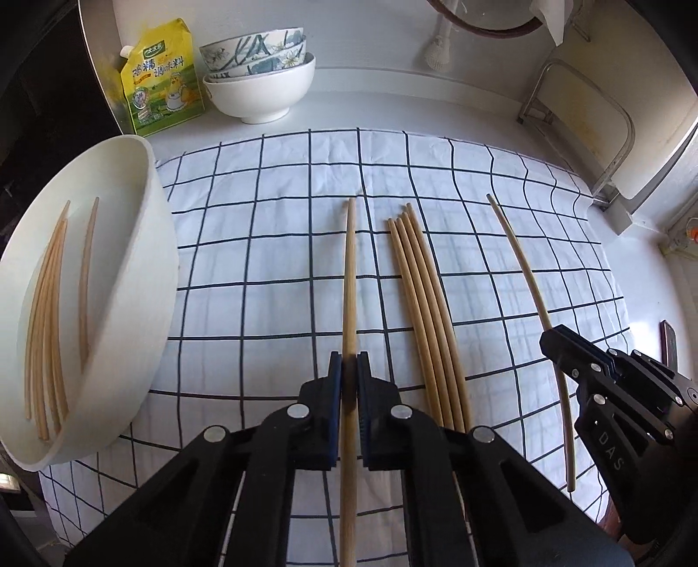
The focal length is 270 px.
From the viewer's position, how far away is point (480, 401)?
15.3 cm

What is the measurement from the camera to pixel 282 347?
16.1 centimetres

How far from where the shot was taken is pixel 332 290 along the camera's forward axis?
0.586 ft

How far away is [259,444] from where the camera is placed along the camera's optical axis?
63 millimetres

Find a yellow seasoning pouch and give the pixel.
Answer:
[161, 78]

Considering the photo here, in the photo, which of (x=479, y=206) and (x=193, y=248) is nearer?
(x=193, y=248)

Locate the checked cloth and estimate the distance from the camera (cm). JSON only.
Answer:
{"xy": [271, 244], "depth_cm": 19.2}

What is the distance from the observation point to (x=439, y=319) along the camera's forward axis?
0.17m

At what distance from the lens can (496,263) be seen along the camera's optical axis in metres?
0.20

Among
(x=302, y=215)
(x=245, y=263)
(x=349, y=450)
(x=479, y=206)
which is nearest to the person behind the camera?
(x=349, y=450)

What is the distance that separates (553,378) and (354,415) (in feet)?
0.56

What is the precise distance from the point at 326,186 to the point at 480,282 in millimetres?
150

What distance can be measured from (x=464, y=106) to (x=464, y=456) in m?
0.48

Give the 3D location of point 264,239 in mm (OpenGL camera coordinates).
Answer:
(-64, 40, -193)

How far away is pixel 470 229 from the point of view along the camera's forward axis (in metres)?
0.21

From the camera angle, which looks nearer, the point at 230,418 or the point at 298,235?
the point at 230,418

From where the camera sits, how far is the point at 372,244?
0.20 m

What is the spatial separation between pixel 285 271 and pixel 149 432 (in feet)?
0.51

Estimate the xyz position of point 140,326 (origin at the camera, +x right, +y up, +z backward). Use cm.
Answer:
(-10.9, -1.7, -10.8)
